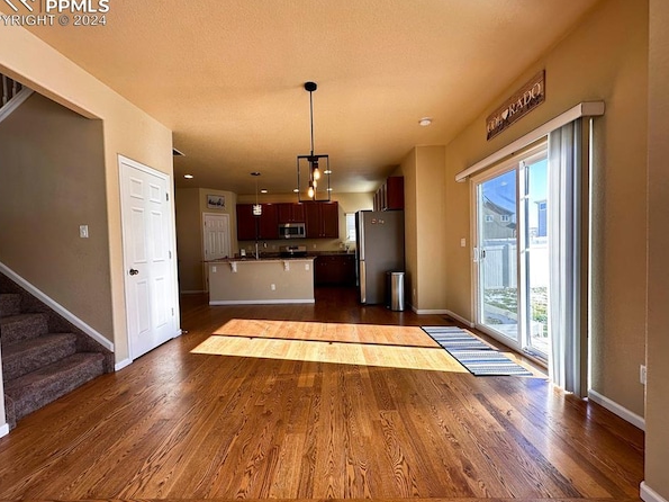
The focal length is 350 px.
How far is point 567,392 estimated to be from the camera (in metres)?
2.56

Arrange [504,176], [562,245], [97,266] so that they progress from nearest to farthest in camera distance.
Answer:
1. [562,245]
2. [97,266]
3. [504,176]

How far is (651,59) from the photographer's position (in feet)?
4.89

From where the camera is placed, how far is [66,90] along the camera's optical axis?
9.02ft

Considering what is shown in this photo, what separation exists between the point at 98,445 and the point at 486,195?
4403 mm

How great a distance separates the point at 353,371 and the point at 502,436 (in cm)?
134

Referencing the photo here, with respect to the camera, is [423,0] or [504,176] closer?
[423,0]

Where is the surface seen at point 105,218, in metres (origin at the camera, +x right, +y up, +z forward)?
(-2.12, 0.29, 3.17)

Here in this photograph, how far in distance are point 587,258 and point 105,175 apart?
13.1ft

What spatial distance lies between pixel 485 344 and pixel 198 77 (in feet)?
12.9

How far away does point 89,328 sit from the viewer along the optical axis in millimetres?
3208

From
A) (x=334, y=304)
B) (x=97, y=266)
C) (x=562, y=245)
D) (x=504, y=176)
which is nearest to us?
(x=562, y=245)

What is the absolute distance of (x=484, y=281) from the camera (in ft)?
14.6

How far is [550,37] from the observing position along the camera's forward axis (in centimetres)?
268

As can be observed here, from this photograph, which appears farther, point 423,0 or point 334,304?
point 334,304

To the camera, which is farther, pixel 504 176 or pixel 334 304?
pixel 334 304

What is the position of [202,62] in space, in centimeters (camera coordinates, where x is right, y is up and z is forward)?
(-108, 154, 286)

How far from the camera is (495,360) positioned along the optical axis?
331 cm

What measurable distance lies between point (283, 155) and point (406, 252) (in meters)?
2.78

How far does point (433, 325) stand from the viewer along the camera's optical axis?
4.80m

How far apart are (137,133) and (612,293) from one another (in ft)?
14.6

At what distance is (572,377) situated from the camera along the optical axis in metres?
2.50

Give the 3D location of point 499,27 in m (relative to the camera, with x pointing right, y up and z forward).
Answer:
(1.18, 1.60, 2.53)
